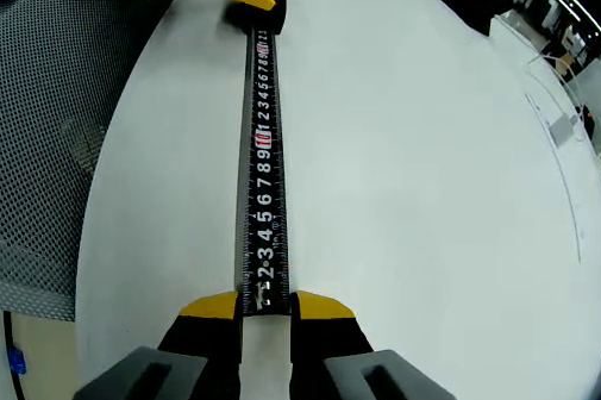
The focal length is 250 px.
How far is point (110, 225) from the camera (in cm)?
14.0
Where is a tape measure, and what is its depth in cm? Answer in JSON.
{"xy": [265, 293], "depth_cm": 10.9}
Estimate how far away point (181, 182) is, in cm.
15.6
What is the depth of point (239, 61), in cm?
20.9
